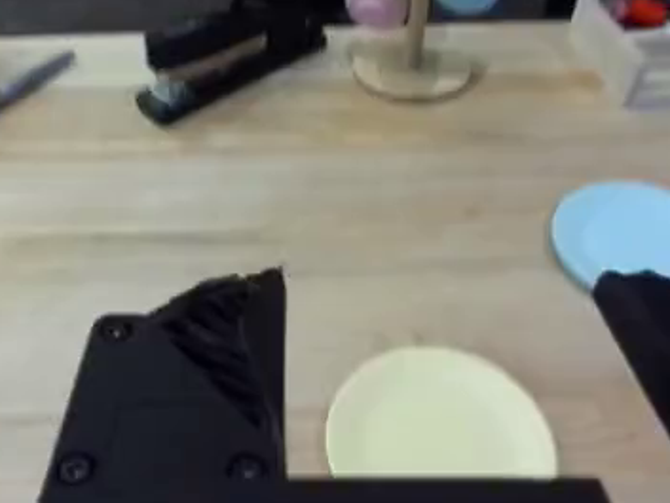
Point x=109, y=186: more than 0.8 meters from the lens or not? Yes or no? No
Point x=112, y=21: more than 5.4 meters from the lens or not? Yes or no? No
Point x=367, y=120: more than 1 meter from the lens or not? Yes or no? No
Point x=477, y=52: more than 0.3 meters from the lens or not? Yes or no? Yes
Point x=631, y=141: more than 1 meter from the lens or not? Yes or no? No
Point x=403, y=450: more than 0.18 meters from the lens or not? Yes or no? Yes
